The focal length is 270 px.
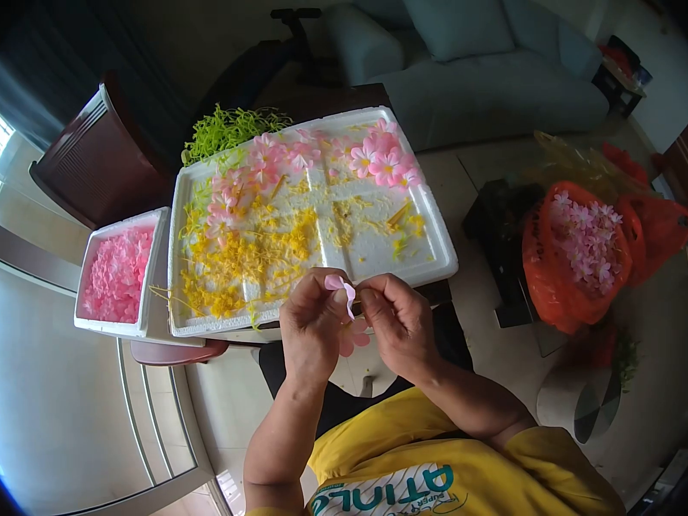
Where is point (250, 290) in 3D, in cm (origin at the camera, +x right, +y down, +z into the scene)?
(-12.2, 4.2, 33.1)

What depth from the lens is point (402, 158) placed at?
1.168 ft

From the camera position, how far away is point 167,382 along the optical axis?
36.27 inches

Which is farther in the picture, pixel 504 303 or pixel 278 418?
pixel 504 303

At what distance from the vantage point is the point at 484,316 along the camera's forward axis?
3.265 ft

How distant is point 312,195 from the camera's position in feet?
1.19

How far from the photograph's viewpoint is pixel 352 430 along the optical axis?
38.6cm

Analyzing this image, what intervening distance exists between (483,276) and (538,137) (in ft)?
1.98

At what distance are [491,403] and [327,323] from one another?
225mm

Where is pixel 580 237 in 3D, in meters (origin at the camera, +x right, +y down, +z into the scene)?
(0.523, -0.046, 0.411)

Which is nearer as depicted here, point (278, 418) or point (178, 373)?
point (278, 418)

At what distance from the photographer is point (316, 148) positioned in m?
0.40

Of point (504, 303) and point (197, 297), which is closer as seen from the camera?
point (197, 297)

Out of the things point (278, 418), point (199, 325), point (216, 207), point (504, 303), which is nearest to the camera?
point (278, 418)

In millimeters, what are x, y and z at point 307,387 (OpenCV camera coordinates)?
(-34, 120, 224)

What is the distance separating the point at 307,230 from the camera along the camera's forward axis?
0.35 meters

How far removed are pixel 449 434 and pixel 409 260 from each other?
256 mm

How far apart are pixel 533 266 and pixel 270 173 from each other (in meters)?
0.58

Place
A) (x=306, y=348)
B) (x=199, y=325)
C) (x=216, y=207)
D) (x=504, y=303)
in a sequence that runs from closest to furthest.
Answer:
(x=306, y=348) < (x=199, y=325) < (x=216, y=207) < (x=504, y=303)

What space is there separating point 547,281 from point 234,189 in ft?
2.11

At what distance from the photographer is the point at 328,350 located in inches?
8.54

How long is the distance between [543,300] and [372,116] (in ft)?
1.81

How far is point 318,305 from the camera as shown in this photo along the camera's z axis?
243 mm
